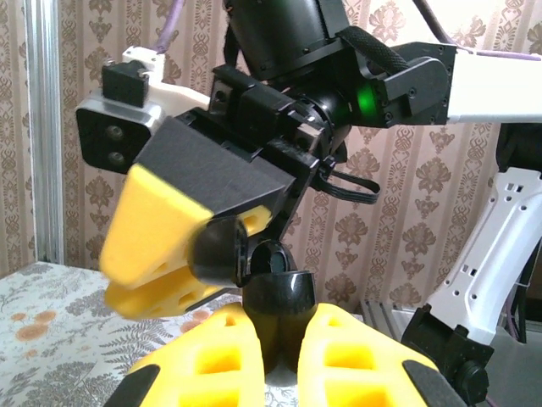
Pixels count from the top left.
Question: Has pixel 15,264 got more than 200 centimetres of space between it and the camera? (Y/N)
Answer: N.

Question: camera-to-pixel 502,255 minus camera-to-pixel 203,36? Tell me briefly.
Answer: Around -29.4 centimetres, I think.

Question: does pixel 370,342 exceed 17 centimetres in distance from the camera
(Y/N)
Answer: N.

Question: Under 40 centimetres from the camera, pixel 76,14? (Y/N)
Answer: N.

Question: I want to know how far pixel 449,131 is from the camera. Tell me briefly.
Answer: Maybe 63.6 centimetres.

